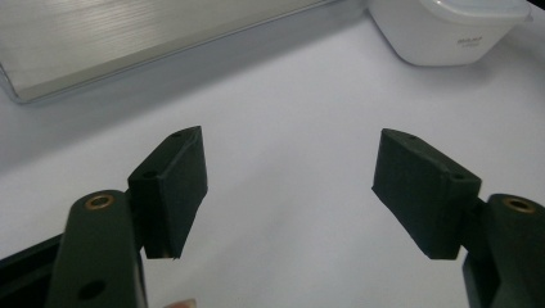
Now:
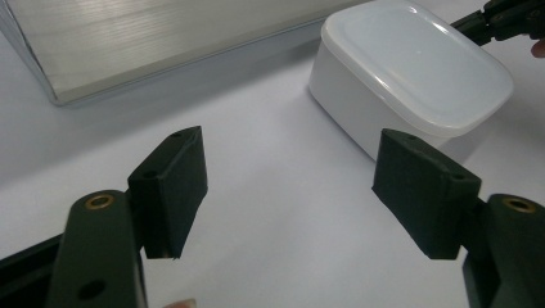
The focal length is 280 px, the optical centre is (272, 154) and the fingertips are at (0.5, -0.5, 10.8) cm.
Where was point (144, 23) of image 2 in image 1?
[115, 14]
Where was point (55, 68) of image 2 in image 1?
[15, 64]
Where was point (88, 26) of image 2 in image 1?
[52, 18]
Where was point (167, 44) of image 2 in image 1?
[141, 36]
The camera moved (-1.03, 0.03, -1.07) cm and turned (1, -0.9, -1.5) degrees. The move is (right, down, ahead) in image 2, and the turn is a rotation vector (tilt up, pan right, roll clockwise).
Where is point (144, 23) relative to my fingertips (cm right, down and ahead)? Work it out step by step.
In image 1: (115, 14)
Lens distortion: small
Without the rotation = (115, 14) rotated by (-1, 0.9, 1.5) degrees = (126, 17)
Parallax in x = 126 - 144 = -18 px
Pixels from centre = 126 - 272 = -146 px
Depth = (focal length · move right - pixels from centre · move ahead) / parallax = (280 · (-1.03) - (-146) · (-1.07)) / (-18) = (-288.4 - 156.22) / (-18) = -444.62 / (-18) = 24.7 cm
Right of the camera ≈ -11.4 cm
Down from the camera ≈ -11.7 cm
From the fingertips = (right, down, depth) - fingertips = (-11.4, -11.7, 24.7) - (0.5, -0.5, 10.8) = (-11.9, -11.2, 13.9) cm
If I closed now, would that point be between the fingertips? no
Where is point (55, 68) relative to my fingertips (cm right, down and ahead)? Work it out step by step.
In image 1: (15, 64)
Lens distortion: small
Without the rotation = (15, 64) rotated by (-1, 0.9, 1.5) degrees = (27, 64)
Parallax in x = 27 - 55 = -28 px
Pixels from centre = 27 - 272 = -245 px
Depth = (focal length · move right - pixels from centre · move ahead) / parallax = (280 · (-1.03) - (-245) · (-1.07)) / (-28) = (-288.4 - 262.15) / (-28) = -550.55 / (-28) = 19.7 cm
Right of the camera ≈ -15.5 cm
Down from the camera ≈ -6.1 cm
From the fingertips = (right, down, depth) - fingertips = (-15.5, -6.1, 19.7) - (0.5, -0.5, 10.8) = (-16.0, -5.6, 8.9) cm
If I closed now, would that point be between the fingertips? no
